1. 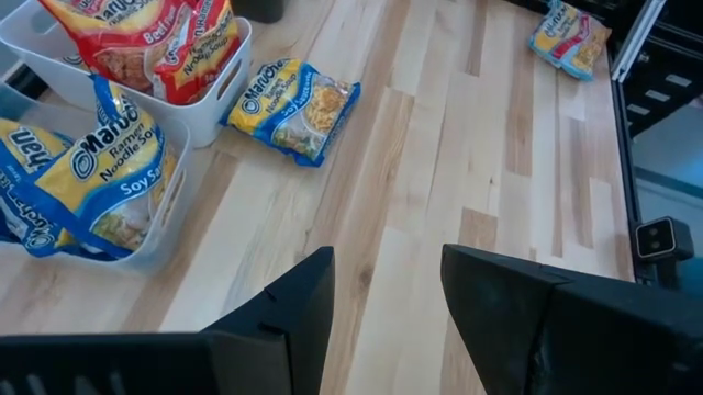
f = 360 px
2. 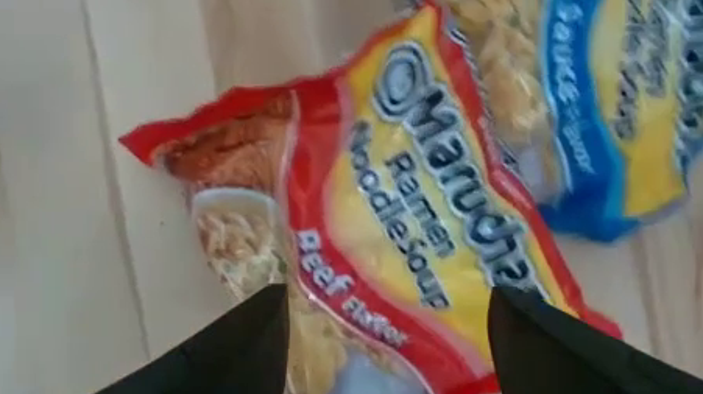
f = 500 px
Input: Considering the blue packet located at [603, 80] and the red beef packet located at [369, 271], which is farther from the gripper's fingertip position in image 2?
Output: The blue packet
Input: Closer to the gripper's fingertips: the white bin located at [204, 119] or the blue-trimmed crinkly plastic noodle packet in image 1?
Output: The blue-trimmed crinkly plastic noodle packet
